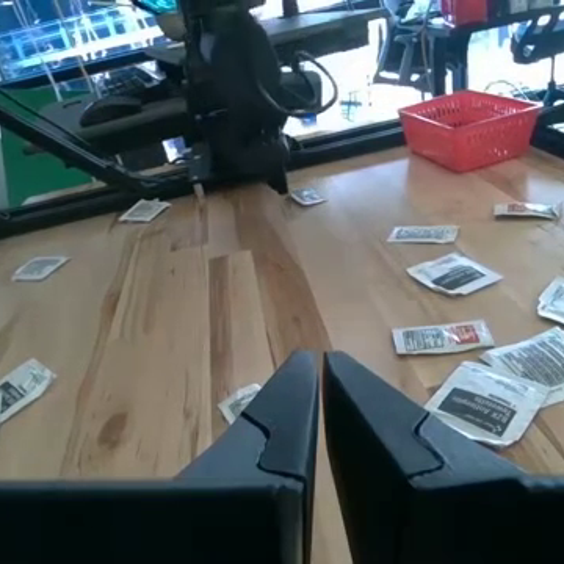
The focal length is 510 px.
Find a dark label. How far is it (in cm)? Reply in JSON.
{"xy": [470, 406], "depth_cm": 28.3}
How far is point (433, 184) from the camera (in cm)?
57.2
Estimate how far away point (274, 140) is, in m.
0.525
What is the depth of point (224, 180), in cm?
70.7
